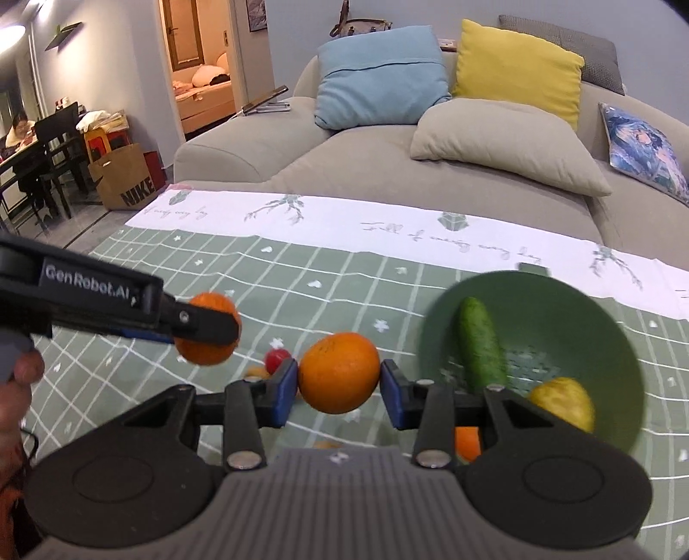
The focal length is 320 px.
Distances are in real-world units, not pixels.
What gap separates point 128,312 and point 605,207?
0.79 meters

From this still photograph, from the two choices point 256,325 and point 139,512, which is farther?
point 256,325

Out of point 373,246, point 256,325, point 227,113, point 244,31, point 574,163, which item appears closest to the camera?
point 256,325

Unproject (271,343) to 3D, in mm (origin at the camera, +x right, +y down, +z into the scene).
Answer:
(-70, 54, 322)

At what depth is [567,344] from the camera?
0.25 m

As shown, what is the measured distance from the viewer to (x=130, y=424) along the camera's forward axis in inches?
2.45

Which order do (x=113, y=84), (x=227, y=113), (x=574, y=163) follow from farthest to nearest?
(x=227, y=113), (x=113, y=84), (x=574, y=163)

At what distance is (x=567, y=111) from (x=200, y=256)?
1078 mm

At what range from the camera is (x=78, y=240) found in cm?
151.3

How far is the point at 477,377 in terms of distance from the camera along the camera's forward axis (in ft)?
0.74

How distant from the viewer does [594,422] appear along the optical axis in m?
0.19

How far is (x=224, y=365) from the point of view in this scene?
1.000ft

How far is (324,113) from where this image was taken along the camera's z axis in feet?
2.98

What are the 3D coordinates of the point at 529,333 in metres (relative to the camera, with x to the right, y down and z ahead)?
(0.183, 0.042, 0.273)

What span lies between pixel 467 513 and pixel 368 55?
1165 mm

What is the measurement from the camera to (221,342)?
0.16 meters

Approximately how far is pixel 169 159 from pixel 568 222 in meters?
2.36

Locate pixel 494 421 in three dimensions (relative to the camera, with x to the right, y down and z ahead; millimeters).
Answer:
(37, 32, 67)

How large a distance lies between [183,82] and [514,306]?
5100 mm

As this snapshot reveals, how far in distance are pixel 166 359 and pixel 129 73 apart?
2.26m

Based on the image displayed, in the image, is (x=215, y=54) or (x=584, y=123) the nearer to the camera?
(x=584, y=123)

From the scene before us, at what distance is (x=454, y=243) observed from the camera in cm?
43.2

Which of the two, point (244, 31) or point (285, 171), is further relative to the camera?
point (244, 31)
